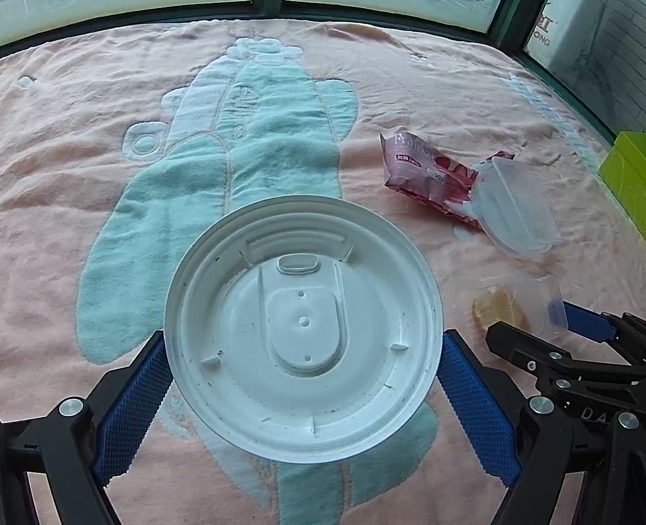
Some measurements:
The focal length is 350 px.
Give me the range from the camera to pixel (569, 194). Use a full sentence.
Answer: Pixel (569, 194) has a depth from the camera of 0.36 m.
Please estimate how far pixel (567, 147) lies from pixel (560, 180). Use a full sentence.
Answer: The direct distance between pixel (567, 147) and pixel (560, 180) works out to 0.13 m.
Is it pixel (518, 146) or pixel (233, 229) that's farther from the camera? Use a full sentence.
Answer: Depth comparison of pixel (518, 146) and pixel (233, 229): the farther is pixel (518, 146).
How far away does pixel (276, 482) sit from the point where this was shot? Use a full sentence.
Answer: From the viewpoint of this photo, pixel (276, 482) is 0.15 m away.
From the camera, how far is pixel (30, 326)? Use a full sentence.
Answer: By my estimate, pixel (30, 326) is 0.16 m from the camera.
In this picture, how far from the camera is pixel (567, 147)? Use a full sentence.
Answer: The distance between the lens and pixel (567, 147) is 0.44 m.
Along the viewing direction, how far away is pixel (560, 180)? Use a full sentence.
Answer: Seen from the camera, pixel (560, 180) lies at a depth of 0.37 m.
